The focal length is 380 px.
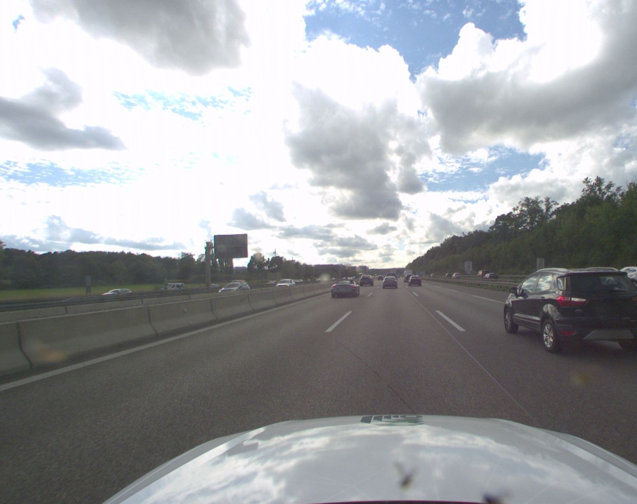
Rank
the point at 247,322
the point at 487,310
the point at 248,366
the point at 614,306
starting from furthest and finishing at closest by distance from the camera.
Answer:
the point at 487,310 > the point at 247,322 > the point at 248,366 > the point at 614,306

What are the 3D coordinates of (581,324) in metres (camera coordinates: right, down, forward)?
(4.15, 1.12, 5.26)

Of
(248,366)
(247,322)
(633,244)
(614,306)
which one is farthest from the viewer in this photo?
(633,244)

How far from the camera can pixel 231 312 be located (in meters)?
15.8

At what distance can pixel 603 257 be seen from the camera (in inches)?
1577

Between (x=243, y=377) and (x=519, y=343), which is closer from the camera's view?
(x=243, y=377)

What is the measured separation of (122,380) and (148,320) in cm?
504

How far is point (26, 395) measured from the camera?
19.2ft

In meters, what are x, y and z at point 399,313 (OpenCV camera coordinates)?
(3.33, 2.46, 14.85)

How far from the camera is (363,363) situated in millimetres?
6447

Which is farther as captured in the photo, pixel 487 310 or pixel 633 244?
pixel 633 244

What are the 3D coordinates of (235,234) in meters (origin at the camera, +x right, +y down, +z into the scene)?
(-11.66, -2.39, 58.86)

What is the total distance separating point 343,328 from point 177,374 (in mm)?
5529

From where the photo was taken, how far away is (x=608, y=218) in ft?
130

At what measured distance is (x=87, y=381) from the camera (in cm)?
628

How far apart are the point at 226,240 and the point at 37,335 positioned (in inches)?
2043

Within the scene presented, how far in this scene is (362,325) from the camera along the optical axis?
11.4 metres

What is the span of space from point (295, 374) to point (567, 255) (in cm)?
5749

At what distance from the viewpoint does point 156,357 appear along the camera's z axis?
26.3ft

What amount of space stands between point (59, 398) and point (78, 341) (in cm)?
350

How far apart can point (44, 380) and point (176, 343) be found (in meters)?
3.13

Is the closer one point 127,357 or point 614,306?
point 614,306

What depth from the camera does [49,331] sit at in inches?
323
